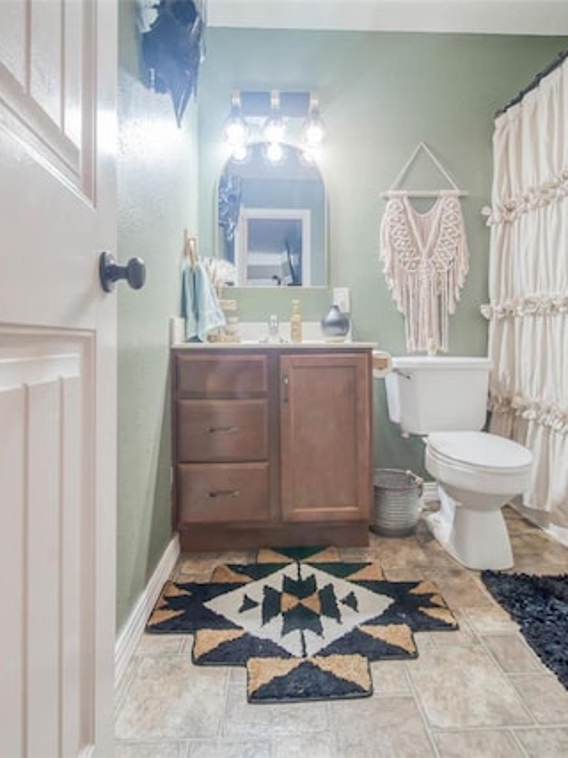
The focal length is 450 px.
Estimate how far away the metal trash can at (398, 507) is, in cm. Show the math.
Edges: (397, 469), (397, 537)
Actual size ≈ 30.3 cm
Apparent size = 537 - 469 = 68 px
Distance = focal length × actual size / apparent size = 450 × 30.3 / 68 = 200.5 cm
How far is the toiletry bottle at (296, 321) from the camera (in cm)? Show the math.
Edges: (295, 299), (296, 343)
Actual size ≈ 21.0 cm
Apparent size = √((296 - 295)² + (343 - 299)²) = 44 px
Distance = focal length × actual size / apparent size = 450 × 21.0 / 44 = 214.8 cm
